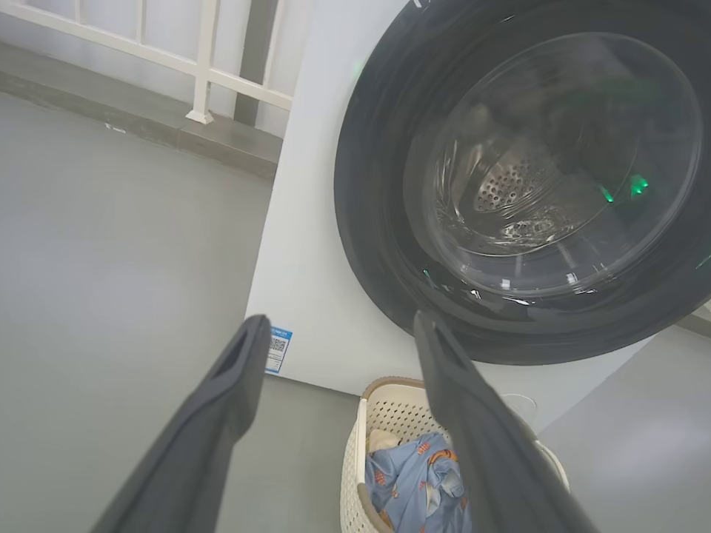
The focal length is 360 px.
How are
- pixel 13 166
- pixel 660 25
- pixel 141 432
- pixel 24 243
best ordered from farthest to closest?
pixel 13 166 → pixel 24 243 → pixel 141 432 → pixel 660 25

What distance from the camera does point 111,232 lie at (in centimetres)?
74.5

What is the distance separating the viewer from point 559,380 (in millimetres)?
597

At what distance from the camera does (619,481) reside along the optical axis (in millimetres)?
703

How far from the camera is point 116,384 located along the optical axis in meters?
0.521

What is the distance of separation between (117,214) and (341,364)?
61.1 cm

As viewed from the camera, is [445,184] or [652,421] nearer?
[445,184]

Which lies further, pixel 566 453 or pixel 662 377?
pixel 662 377

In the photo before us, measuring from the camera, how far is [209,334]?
642mm

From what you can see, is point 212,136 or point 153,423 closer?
point 153,423

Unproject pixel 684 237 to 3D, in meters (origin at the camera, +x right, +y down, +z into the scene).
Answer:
(0.375, -0.032, 0.407)

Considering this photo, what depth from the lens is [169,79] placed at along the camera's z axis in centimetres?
105.6

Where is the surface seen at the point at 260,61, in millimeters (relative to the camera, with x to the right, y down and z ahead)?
(-259, -559, 969)

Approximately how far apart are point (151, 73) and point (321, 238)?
0.995m

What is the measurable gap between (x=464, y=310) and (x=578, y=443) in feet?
1.704

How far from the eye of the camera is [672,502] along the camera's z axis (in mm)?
703

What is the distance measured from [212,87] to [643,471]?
1.424 meters

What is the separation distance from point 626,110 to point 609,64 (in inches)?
2.38

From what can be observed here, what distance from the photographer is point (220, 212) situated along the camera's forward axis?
918 mm

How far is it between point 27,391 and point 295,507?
38.7cm

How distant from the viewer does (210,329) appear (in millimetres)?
649

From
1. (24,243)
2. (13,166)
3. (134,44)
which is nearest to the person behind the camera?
(24,243)

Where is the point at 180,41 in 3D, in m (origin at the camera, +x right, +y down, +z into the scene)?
(-0.478, -0.615, 0.961)
